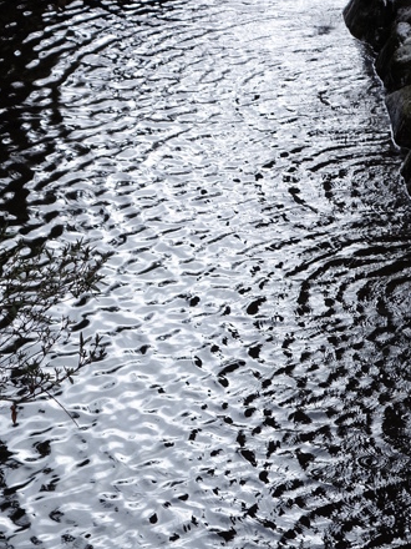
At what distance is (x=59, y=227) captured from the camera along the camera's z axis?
8.76 metres

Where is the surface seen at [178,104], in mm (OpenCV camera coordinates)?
(-225, -1409, 10875)

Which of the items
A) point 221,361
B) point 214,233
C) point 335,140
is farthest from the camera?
point 335,140

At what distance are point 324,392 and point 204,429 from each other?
0.76m

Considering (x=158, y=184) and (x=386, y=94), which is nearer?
(x=158, y=184)

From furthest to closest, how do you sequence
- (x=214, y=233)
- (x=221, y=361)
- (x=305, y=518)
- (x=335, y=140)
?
(x=335, y=140) > (x=214, y=233) > (x=221, y=361) > (x=305, y=518)

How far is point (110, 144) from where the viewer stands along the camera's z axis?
10.1 meters

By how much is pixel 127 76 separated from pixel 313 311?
427cm

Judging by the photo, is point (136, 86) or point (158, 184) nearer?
point (158, 184)

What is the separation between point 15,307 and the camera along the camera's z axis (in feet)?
21.9

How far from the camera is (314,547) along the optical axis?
19.2ft

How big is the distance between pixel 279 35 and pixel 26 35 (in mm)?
2404

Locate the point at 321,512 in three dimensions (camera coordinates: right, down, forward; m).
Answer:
(0.56, 1.14, 6.09)

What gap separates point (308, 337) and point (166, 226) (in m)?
1.70

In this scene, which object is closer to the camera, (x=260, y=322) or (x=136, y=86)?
(x=260, y=322)

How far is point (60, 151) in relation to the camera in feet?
32.6

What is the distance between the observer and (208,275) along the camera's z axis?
27.0ft

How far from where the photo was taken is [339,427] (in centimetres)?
676

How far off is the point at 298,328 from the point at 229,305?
0.49 m

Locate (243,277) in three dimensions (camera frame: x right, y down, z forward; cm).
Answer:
(24, 2, 822)

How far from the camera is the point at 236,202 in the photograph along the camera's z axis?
9224 millimetres

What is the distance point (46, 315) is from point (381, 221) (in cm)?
270

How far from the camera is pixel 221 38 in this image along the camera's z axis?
40.5 feet
